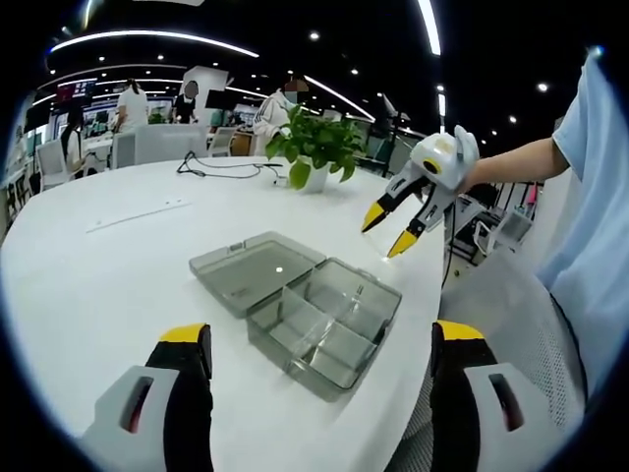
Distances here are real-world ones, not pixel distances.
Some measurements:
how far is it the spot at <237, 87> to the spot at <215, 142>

roughly 359.3 centimeters

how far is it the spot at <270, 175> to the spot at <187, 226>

roughly 55.1 centimeters

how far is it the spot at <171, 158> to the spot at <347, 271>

roughly 106.5 centimeters

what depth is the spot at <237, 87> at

roughly 429.8 centimeters

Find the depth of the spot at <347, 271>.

roughly 28.1 centimeters

